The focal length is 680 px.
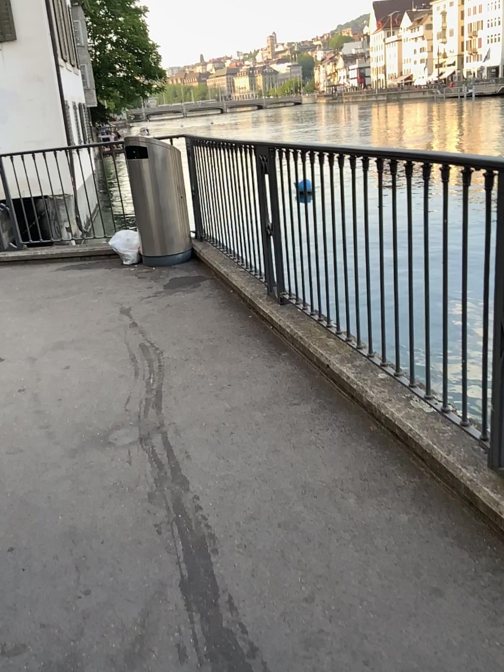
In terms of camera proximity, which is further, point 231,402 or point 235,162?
point 235,162

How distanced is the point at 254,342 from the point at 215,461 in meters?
1.41

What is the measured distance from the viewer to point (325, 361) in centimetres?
353

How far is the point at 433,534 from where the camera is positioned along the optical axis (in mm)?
2219

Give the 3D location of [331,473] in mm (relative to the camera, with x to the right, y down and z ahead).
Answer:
(303, 526, 2626)

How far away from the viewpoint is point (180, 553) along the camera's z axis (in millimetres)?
2242

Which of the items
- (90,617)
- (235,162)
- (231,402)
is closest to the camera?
(90,617)

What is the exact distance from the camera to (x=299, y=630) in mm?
1880

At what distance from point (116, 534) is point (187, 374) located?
1.39m

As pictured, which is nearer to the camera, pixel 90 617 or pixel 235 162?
pixel 90 617

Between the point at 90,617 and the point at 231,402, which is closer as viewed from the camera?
the point at 90,617

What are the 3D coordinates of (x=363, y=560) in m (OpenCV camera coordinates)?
(0.34, 0.69, 2.13)

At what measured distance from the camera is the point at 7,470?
285 centimetres

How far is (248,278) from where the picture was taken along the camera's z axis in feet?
15.9

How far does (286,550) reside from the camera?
87.1 inches

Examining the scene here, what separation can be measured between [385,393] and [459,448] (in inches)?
25.0

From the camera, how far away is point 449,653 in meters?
1.76

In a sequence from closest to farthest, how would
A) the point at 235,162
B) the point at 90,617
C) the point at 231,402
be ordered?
the point at 90,617 → the point at 231,402 → the point at 235,162

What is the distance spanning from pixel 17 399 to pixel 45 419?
1.17 ft

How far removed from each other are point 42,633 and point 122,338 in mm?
2536

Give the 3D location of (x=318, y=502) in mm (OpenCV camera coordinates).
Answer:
(237, 595, 2454)

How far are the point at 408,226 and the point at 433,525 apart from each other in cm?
103

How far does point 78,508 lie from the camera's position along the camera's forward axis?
2.54 metres
